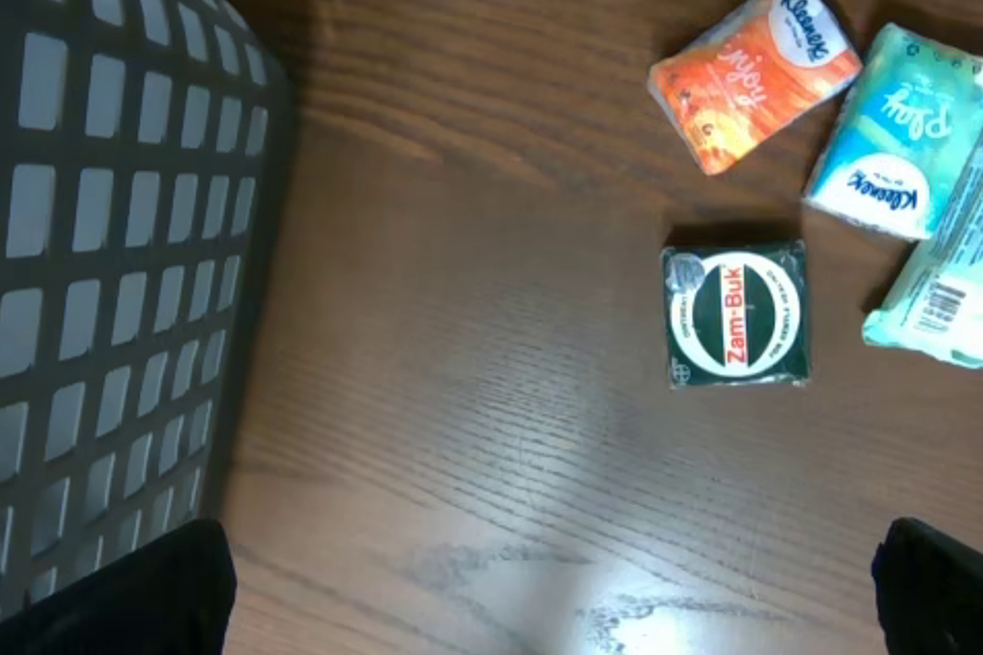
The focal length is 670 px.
Input: How wide should I open the fingers to get around the green Zam-Buk tin?
Output: 6.0 centimeters
Input: Give me the width of the orange Kleenex pack, please.
Output: 4.9 centimeters
Input: Whats the length of the orange Kleenex pack
Output: 7.4 centimeters
